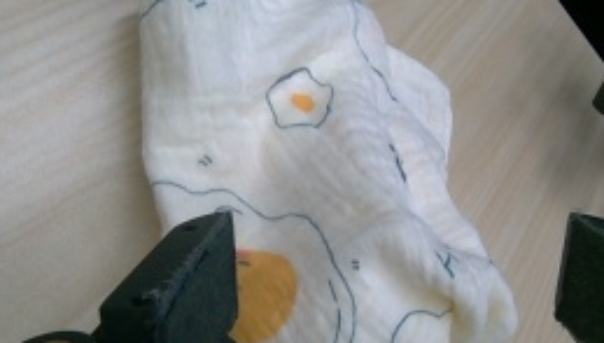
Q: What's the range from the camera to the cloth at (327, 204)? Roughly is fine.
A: 162 millimeters.
